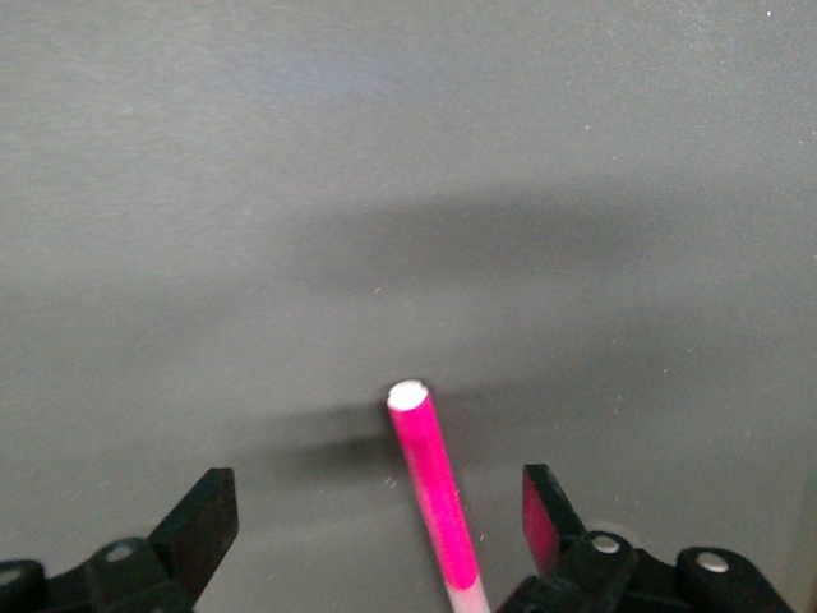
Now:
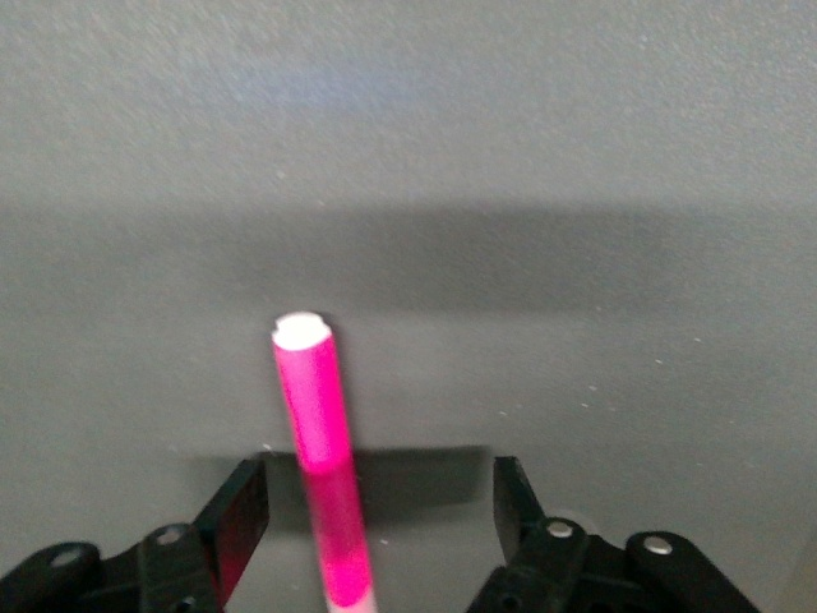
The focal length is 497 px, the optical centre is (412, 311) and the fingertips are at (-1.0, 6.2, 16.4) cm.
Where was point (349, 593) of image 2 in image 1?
[463, 579]
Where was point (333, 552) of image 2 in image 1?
[445, 542]
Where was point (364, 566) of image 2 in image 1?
[470, 554]
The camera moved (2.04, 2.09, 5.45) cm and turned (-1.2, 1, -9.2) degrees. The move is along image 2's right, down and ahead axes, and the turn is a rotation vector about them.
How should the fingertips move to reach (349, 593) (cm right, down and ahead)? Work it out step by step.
Same point in image 1: (463, 579)
Lens distortion: small
Corrected for the turn = (463, 579) rotated by (1.2, -1, 9.2) degrees = (412, 569)
Parallax in x = 412 − 349 = 63 px
Pixels from centre = 412 − 412 = 0 px
Depth = (focal length × move right − pixels from centre × move ahead) / parallax = (497 × 2.04 − 0 × 5.45) / 63 = (1013.88 − 0) / 63 = 1013.88 / 63 = 16.1 cm
Right of the camera = (x − centre x) × depth / focal length = (349 − 412) × 16.1 / 497 = -2.0 cm
Down from the camera = (y − centre y) × depth / focal length = (593 − 311) × 16.1 / 497 = 9.1 cm
Offset = (right, down, depth) − fingertips = (-2.0, 9.1, 16.1) − (-1.0, 6.2, 16.4) = (-1.0, 2.9, -0.3) cm
Between the fingers? no
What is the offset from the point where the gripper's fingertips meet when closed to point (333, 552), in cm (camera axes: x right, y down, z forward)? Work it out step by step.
Same point in image 1: (445, 542)
Lens distortion: small
Corrected for the turn = (445, 542) rotated by (1.2, -1, 9.2) degrees = (400, 531)
Parallax in x = 400 − 333 = 67 px
Pixels from centre = 400 − 412 = -12 px
Depth = (focal length × move right − pixels from centre × move ahead) / parallax = (497 × 2.04 − (-12) × 5.45) / 67 = (1013.88 − (-65.4)) / 67 = 1079.28 / 67 = 16.1 cm
Right of the camera = (x − centre x) × depth / focal length = (333 − 412) × 16.1 / 497 = -2.6 cm
Down from the camera = (y − centre y) × depth / focal length = (552 − 311) × 16.1 / 497 = 7.8 cm
Offset = (right, down, depth) − fingertips = (-2.6, 7.8, 16.1) − (-1.0, 6.2, 16.4) = (-1.6, 1.6, -0.3) cm
Between the fingers? maybe
